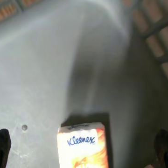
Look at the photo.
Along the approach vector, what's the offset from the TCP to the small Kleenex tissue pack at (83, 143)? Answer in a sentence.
Depth-wise, along the approach, the small Kleenex tissue pack at (83, 143) lies in front of the fingers by 4.3 cm.
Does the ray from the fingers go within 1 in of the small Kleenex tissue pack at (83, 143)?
No.
